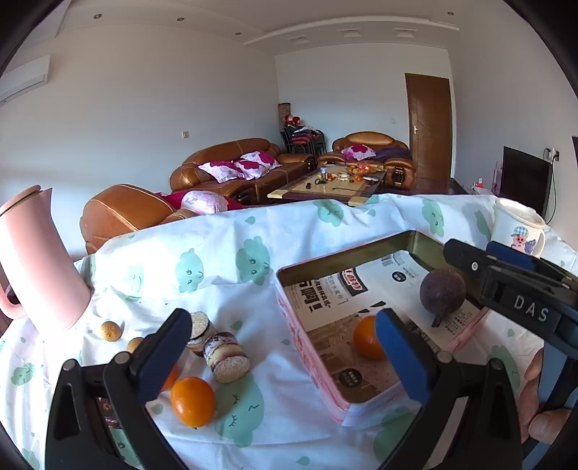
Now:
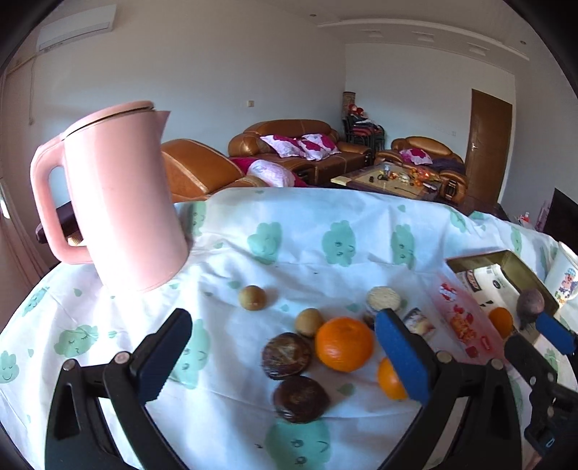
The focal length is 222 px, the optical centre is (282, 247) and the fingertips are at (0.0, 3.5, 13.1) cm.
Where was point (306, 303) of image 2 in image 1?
[146, 332]
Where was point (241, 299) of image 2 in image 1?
[101, 333]
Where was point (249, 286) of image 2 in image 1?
[105, 322]
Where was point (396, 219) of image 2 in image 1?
[243, 234]
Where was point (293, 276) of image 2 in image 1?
[149, 309]
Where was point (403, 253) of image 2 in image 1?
[254, 268]
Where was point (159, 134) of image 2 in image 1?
[45, 212]
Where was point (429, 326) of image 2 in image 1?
[228, 353]
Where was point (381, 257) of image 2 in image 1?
[227, 278]
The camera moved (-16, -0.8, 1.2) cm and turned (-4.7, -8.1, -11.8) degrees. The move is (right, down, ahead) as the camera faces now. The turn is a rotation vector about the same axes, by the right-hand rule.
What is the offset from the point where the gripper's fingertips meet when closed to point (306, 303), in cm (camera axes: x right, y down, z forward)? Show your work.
In image 1: (146, 332)
Lens distortion: too large to triangulate
Estimated depth ≈ 21.6 cm
Right of the camera ≈ 2.4 cm
Down from the camera ≈ 5.6 cm
Offset = (right, down, depth) − fingertips = (2.4, 5.6, 21.6) − (0.0, 3.5, 13.1) = (2.4, 2.1, 8.5) cm
Would closing now pinch that exact spot? no
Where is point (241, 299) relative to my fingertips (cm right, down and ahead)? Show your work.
In image 1: (101, 333)
Lens distortion: too large to triangulate
Estimated depth ≈ 20.4 cm
Right of the camera ≈ -3.9 cm
Down from the camera ≈ 4.9 cm
Offset = (right, down, depth) − fingertips = (-3.9, 4.9, 20.4) − (0.0, 3.5, 13.1) = (-3.9, 1.4, 7.3) cm
Would closing now pinch that exact spot? no
